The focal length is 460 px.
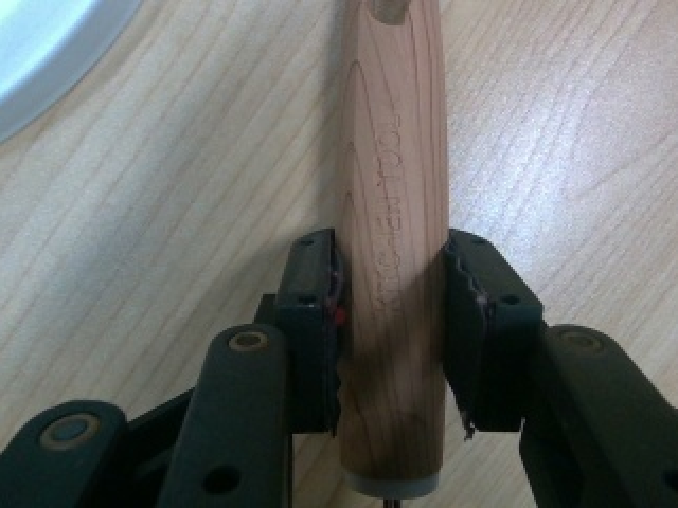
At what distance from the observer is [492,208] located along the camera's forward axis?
0.11 metres

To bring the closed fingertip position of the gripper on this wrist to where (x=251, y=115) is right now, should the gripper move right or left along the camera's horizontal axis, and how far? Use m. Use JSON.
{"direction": "left", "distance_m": 0.032}

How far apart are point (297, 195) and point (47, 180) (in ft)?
0.19

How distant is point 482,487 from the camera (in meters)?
0.12

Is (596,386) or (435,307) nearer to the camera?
(596,386)

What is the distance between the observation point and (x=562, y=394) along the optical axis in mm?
62

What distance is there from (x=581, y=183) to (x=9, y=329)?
5.65 inches

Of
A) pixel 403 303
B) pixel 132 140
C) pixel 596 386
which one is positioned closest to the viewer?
pixel 596 386

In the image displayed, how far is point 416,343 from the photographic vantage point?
87mm

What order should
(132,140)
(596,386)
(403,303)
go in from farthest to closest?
(132,140) → (403,303) → (596,386)

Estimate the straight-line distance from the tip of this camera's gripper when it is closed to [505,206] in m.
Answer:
0.03

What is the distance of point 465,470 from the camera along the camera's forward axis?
11.8 cm

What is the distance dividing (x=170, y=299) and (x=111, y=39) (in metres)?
0.06

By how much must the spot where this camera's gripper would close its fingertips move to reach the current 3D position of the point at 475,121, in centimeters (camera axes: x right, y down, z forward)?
(2.2, -3.4, 0.0)

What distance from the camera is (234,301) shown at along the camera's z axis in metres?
0.11

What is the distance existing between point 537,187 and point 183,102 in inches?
3.46

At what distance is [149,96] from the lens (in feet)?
0.35

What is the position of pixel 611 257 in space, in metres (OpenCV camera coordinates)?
(0.070, 0.001, 0.116)

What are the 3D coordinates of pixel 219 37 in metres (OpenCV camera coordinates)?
(-0.028, -0.051, 0.107)

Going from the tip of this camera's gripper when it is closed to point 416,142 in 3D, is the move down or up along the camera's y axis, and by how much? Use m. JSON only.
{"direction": "up", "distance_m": 0.023}

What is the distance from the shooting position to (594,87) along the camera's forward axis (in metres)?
0.11

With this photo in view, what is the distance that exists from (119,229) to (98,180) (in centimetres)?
1.2

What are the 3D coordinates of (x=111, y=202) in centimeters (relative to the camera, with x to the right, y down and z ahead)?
(-5.3, -1.2, 10.8)

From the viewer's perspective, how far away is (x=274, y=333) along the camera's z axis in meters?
0.07

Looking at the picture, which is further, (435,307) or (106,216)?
(106,216)

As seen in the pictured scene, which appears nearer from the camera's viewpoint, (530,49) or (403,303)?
(403,303)

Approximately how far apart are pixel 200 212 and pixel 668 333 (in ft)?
0.41
